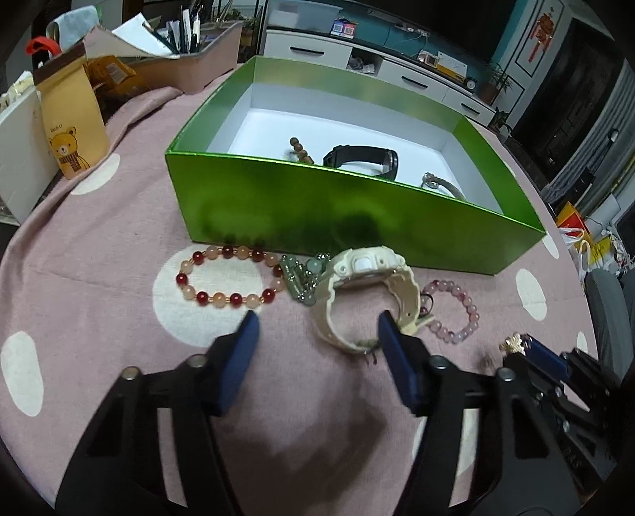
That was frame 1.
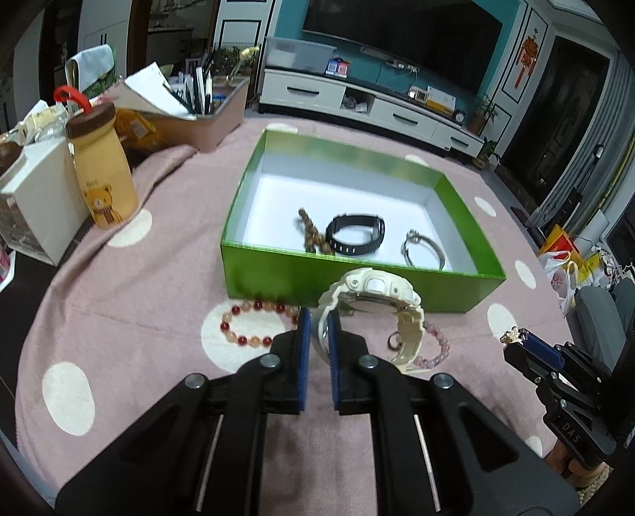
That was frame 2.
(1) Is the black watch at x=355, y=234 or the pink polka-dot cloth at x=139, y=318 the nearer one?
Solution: the pink polka-dot cloth
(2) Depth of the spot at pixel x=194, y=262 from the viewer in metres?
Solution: roughly 0.219 m
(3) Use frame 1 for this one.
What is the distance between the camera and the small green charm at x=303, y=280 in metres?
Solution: roughly 0.146 m
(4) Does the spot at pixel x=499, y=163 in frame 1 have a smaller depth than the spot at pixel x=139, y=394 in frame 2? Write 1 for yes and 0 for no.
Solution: 0
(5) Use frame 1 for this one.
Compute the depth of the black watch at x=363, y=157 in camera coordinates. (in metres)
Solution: roughly 0.225 m
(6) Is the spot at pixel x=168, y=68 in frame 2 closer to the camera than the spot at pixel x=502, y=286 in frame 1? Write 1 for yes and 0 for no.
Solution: 0
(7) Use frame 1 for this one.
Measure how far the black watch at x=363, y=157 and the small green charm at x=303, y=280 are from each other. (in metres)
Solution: roughly 0.146 m
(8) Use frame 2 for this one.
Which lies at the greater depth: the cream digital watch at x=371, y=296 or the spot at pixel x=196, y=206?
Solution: the spot at pixel x=196, y=206
